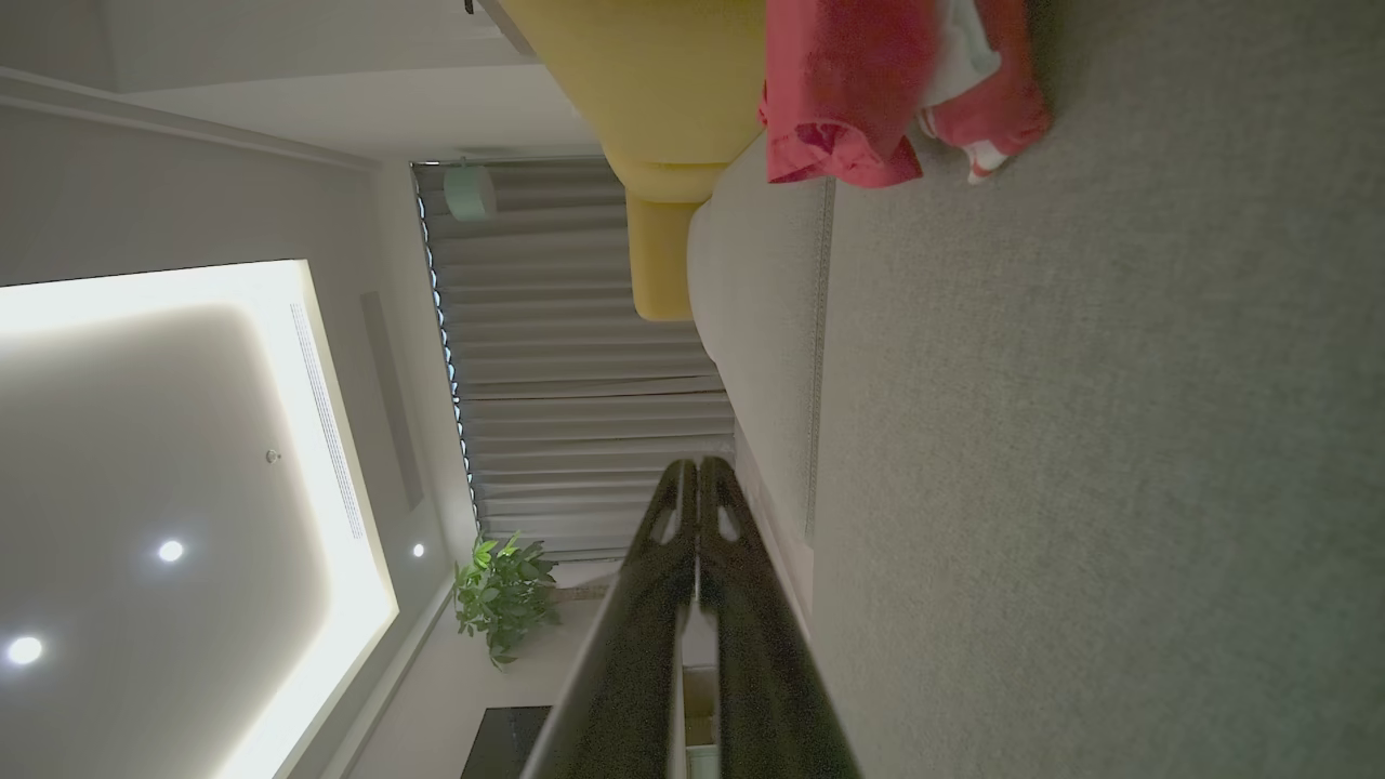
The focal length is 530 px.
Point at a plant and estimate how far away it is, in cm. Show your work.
Pixel: (502, 591)
Edges: (455, 604), (550, 595)
Apparent size = √((550 − 455)² + (604 − 595)²) = 95 px
Actual size ≈ 58.6 cm
Distance from the camera = focal length × actual size ÷ apparent size = 530 × 58.6 ÷ 95 = 326.9 cm
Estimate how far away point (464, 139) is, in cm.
263.2
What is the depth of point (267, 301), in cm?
248.5
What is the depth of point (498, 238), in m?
3.448
